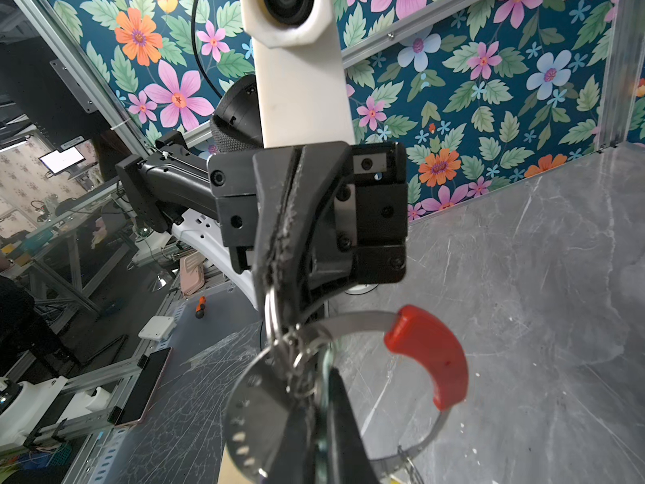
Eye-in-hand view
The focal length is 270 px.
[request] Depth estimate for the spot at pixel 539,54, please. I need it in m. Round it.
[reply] 0.56 meters
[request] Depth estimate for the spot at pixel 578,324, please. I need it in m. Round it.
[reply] 0.39 meters
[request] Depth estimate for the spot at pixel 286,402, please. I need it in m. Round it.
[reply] 0.08 meters
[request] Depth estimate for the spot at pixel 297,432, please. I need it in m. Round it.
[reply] 0.07 meters
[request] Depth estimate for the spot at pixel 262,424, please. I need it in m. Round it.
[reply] 0.08 meters
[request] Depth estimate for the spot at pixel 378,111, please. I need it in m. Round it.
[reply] 0.62 meters
